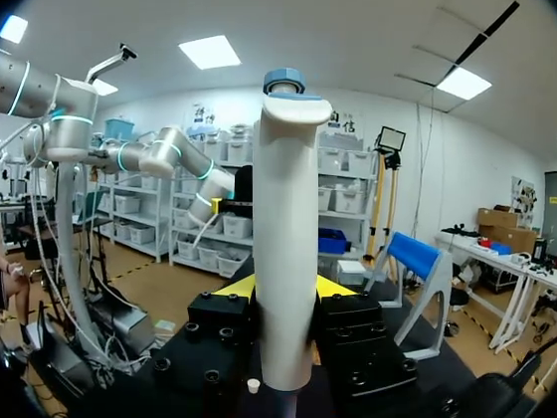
(1) At what distance from the camera does pixel (433, 347) appear in centimeters? A rough figure will do.
Solution: 31cm from the camera.
(2) Would you say pixel (149, 101) lies more than 100cm from where the camera is? Answer yes or no.
Solution: Yes
(3) What's the z-distance of pixel (329, 64) from the camera in centimeters? A rough figure will do.
Solution: Somewhere near 196cm.
(4) For pixel (216, 132) and pixel (384, 301), whose distance to the camera is larger?
Solution: pixel (216, 132)
(5) At what distance from the camera does pixel (420, 127) appear in centimeters? A rough figure will do.
Solution: That's 235cm.
(6) What's the camera depth reading for pixel (240, 117) in centimeters? A rough figure will do.
Solution: Maybe 274cm.
